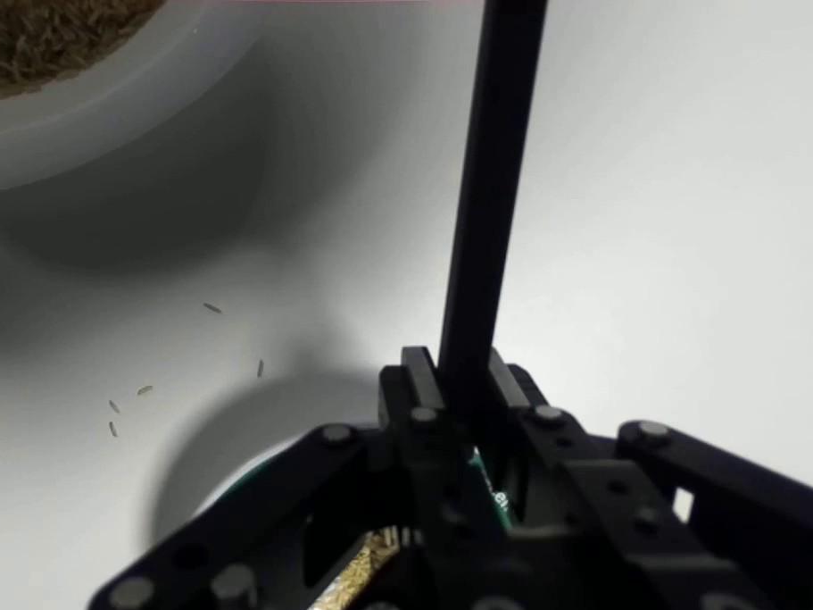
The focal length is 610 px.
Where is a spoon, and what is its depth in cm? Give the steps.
Location: (491, 188)
Endpoints: (458, 200), (514, 208)
Size in pixels = √((514 − 458)² + (208 − 200)²) = 57 px
Physical size ≈ 1.2 cm
Distance = focal length × physical size ÷ size in pixels = 610 × 1.2 ÷ 57 = 12.8 cm
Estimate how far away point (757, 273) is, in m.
0.298
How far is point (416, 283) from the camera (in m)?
0.276
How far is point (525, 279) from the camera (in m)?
0.283
